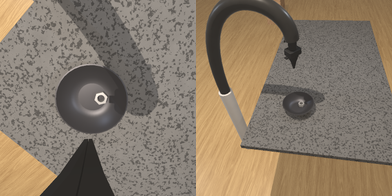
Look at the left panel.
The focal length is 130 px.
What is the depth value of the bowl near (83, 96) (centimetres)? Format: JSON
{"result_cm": 37.4}

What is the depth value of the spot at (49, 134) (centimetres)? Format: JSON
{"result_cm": 41.4}

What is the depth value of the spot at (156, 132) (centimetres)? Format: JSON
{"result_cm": 40.8}

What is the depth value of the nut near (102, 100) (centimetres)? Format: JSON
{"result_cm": 36.7}

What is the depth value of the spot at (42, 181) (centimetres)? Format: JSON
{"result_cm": 135.0}

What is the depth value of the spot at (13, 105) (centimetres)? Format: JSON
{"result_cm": 38.9}

